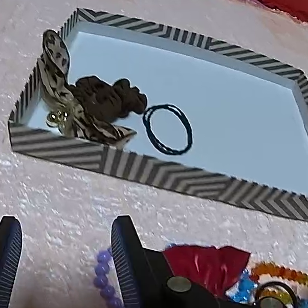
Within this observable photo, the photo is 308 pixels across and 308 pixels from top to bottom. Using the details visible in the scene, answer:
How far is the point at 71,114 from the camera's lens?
26.8cm

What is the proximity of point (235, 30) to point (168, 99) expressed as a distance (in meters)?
0.284

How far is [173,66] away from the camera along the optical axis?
0.384 metres

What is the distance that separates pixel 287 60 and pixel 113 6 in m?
0.314

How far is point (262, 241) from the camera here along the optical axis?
25.7 centimetres

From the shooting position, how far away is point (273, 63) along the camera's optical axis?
0.406 meters

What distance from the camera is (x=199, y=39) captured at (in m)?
0.391

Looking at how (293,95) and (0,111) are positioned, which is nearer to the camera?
(0,111)

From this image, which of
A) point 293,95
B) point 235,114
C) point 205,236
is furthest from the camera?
point 293,95

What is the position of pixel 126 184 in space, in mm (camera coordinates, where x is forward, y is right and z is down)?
(257, -22, 25)

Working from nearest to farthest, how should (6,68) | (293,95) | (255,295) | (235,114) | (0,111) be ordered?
(255,295) → (0,111) → (6,68) → (235,114) → (293,95)

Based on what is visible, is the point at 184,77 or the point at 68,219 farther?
the point at 184,77

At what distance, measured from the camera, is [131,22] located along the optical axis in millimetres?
379

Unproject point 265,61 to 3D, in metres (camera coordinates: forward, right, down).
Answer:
(0.404, 0.160, -0.122)

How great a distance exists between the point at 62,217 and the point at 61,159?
0.163 ft

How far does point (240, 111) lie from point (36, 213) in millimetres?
254

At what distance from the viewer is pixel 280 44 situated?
0.541 metres

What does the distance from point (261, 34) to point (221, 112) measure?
0.300m

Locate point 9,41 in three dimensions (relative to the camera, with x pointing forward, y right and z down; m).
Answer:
(0.352, -0.179, -0.146)

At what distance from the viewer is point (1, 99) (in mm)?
283

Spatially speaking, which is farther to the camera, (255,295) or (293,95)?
(293,95)

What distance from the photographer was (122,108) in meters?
0.293

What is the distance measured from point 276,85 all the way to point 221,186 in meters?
0.245
